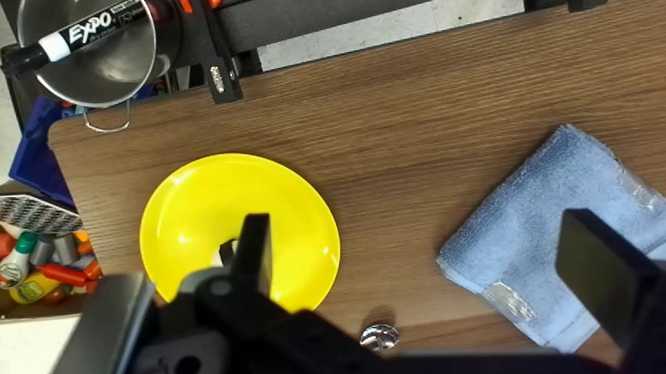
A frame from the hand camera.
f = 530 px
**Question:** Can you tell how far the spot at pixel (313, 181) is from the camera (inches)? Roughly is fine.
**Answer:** 20 inches from the camera.

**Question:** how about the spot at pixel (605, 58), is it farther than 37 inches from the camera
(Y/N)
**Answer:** N

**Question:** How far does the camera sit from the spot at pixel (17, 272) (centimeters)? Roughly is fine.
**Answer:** Roughly 128 centimeters.

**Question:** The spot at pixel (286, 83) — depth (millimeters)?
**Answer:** Around 463 millimeters.

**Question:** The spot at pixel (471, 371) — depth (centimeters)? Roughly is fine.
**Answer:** Looks like 9 centimeters.

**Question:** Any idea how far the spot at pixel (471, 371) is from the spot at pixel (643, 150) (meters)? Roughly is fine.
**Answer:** About 0.46 meters apart.

